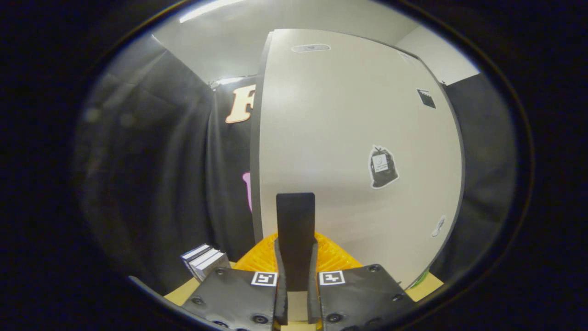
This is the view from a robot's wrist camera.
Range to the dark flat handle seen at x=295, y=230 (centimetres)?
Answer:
11.3 cm
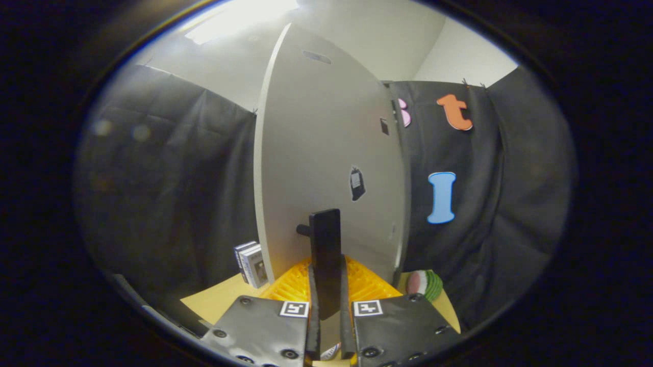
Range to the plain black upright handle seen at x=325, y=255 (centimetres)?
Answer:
11.9 cm
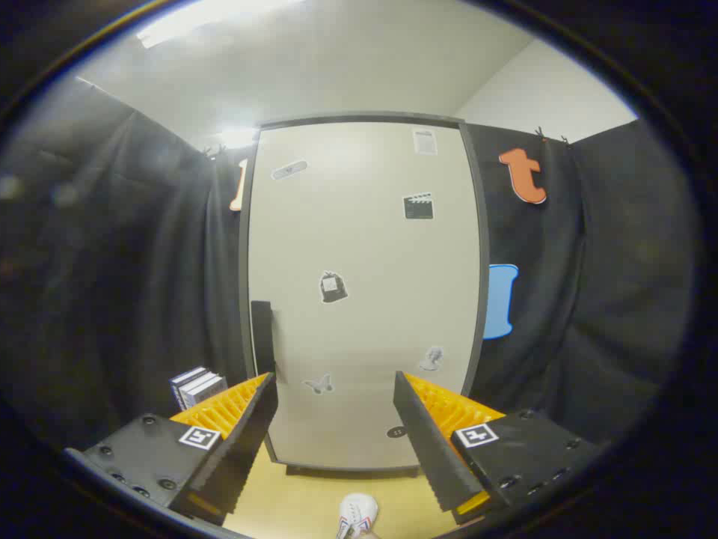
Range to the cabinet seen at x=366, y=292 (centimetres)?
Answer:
34.7 cm
